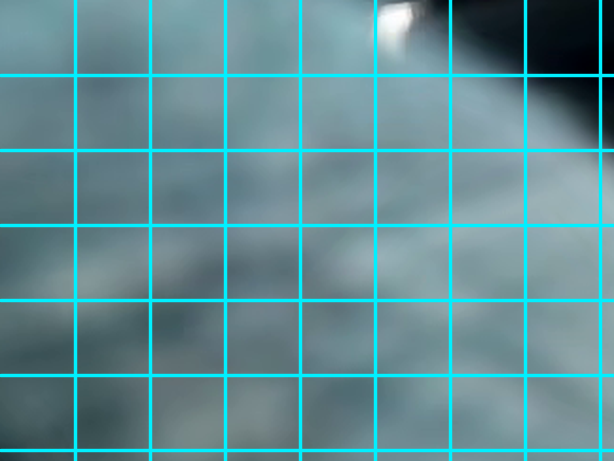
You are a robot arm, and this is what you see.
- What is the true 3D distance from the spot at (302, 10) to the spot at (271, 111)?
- 1.0 cm
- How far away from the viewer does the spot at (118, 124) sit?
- 3.1 cm
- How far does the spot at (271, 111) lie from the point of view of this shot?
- 3.5 cm
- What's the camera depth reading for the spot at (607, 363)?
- 3.3 cm
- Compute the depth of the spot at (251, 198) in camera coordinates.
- 3.3 cm
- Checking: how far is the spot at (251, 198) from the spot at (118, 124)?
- 0.8 cm
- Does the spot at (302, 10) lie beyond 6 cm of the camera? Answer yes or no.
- No
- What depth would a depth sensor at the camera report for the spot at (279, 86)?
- 3.7 cm
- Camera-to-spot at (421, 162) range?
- 3.8 cm
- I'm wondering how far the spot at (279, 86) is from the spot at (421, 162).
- 1.0 cm
